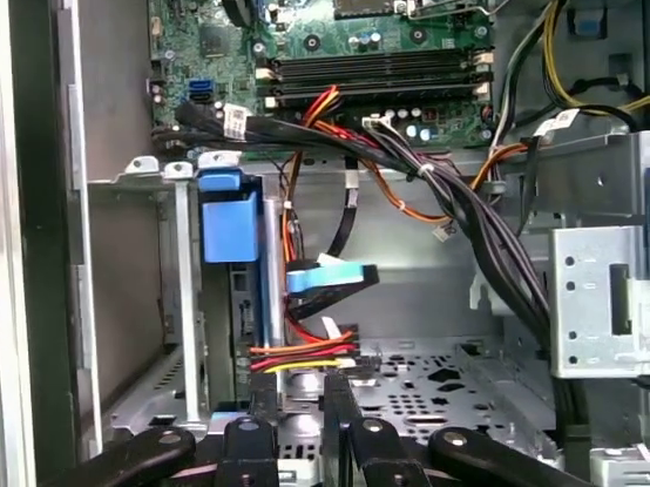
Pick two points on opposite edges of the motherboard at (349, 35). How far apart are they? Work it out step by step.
True size ≈ 24.2 cm
Edges: (150, 35), (491, 35)
Size in pixels = 491 - 150 = 341 px
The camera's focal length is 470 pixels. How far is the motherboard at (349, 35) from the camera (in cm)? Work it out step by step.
Distance from the camera = focal length × true size / size in pixels = 470 × 24.2 / 341 = 33.4 cm
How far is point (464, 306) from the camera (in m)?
0.346
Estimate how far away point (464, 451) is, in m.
0.102
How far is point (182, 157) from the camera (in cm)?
34.0
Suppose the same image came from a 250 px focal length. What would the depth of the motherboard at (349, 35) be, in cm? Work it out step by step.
Distance from the camera = focal length × true size / size in pixels = 250 × 24.2 / 341 = 17.7 cm
